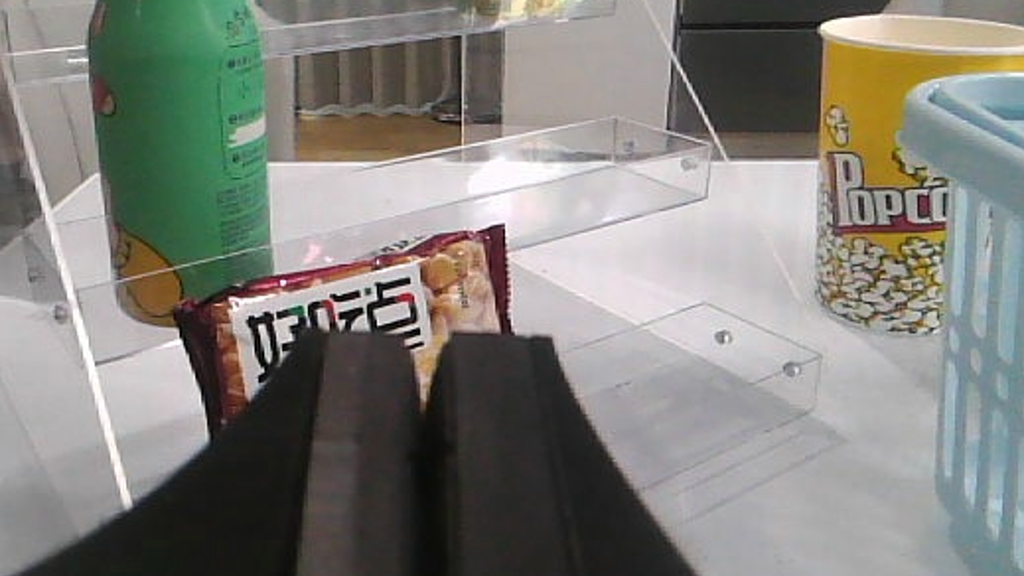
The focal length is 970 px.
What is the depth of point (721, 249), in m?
0.72
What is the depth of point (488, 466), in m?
0.09
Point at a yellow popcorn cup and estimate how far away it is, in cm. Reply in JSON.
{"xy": [904, 174], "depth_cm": 54.9}
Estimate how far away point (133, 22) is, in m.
0.35
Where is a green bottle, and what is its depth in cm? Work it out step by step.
Pixel: (180, 87)
Edges: (87, 41), (261, 31)
Size in pixels = √((261 - 87)² + (41 - 31)²) = 174 px
Physical size ≈ 6.4 cm
Depth = focal length × physical size / size in pixels = 970 × 6.4 / 174 = 35.7 cm
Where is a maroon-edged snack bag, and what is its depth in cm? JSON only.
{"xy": [364, 310], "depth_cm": 37.1}
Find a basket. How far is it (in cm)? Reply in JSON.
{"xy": [997, 324], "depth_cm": 35.1}
